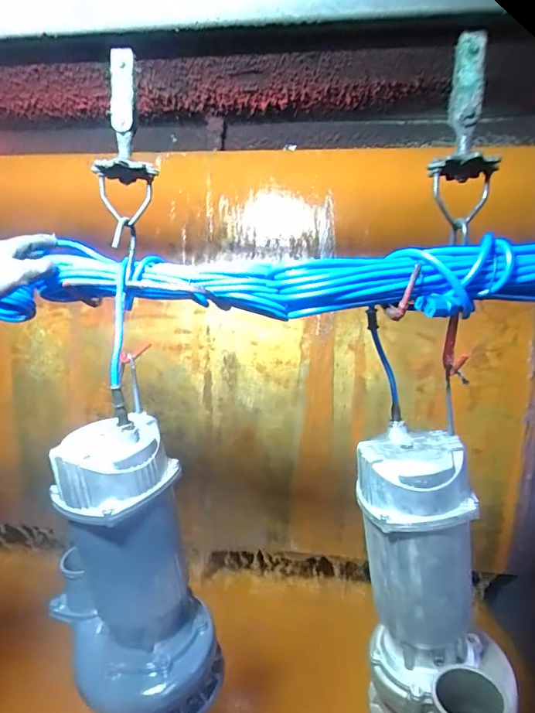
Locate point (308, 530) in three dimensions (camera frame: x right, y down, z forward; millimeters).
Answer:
(126, 530, 1345)

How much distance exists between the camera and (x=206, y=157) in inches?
50.57

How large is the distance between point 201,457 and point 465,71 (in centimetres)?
118.5

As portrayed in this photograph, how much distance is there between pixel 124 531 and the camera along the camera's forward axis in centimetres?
49.5

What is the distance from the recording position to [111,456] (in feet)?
1.616

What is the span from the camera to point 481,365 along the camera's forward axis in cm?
122.4

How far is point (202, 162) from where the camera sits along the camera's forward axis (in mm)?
1304

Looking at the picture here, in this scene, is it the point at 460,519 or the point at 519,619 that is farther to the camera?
the point at 519,619

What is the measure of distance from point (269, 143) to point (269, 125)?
73 mm

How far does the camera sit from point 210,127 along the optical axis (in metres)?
1.389

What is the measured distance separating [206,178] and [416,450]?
1081 mm

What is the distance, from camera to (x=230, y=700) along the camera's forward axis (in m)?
1.141

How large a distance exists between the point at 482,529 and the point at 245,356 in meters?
0.852

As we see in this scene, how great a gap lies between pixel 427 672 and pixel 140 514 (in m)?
0.397

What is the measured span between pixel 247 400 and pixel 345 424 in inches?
11.76

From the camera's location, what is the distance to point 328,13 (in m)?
0.479

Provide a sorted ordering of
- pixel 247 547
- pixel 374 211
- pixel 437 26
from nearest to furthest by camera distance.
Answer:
1. pixel 437 26
2. pixel 374 211
3. pixel 247 547

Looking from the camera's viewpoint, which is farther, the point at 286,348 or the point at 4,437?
the point at 4,437

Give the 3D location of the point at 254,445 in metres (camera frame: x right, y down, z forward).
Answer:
(-0.039, 0.274, 1.354)

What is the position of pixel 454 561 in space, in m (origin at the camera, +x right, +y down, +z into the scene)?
(0.210, 0.230, 0.495)

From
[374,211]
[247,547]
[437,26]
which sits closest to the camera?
[437,26]

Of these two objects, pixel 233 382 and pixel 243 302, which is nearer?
pixel 243 302

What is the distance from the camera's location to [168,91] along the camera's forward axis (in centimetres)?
123.4
